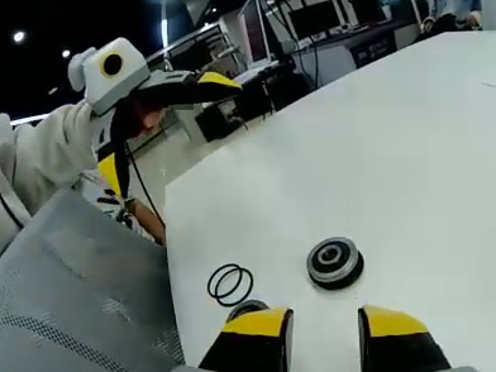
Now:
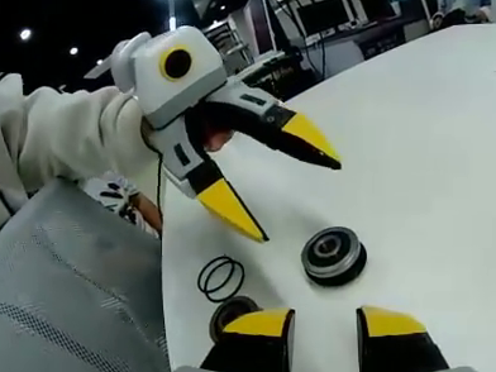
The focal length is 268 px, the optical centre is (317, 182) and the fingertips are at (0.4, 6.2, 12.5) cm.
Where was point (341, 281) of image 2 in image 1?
[342, 285]
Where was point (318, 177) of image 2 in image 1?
[315, 186]
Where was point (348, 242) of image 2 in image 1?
[348, 250]
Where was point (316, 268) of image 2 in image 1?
[320, 274]
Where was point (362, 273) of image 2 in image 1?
[360, 278]
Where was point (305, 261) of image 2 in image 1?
[310, 267]
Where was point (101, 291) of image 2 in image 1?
[104, 296]
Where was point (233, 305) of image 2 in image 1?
[244, 309]
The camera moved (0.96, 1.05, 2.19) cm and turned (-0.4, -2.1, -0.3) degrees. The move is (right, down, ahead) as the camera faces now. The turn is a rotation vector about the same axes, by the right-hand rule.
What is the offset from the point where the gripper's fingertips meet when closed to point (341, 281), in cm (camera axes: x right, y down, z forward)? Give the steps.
In image 1: (342, 285)
Lens distortion: too large to triangulate
Estimated depth ≈ 16.4 cm
Right of the camera ≈ 1.5 cm
Down from the camera ≈ 6.4 cm
Offset = (right, down, depth) - fingertips = (1.5, 6.4, 16.4) - (0.4, 6.2, 12.5) = (1.1, 0.2, 3.9) cm
Between the fingers? no
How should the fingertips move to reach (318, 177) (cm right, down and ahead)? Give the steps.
In image 1: (315, 186)
Lens distortion: small
With the camera's turn undone = (315, 186) rotated by (0.4, 2.1, 0.3) degrees = (325, 184)
Parallax in x = 325 - 318 = 7 px, too small to triangulate
Estimated depth ≈ 29.3 cm
Right of the camera = (x - centre x) * depth / focal length = (318 - 317) * 29.3 / 268 = 0.1 cm
Down from the camera = (y - centre y) * depth / focal length = (177 - 182) * 29.3 / 268 = -0.5 cm
Offset = (right, down, depth) - fingertips = (0.1, -0.5, 29.3) - (0.4, 6.2, 12.5) = (-0.3, -6.7, 16.8) cm
Between the fingers? no
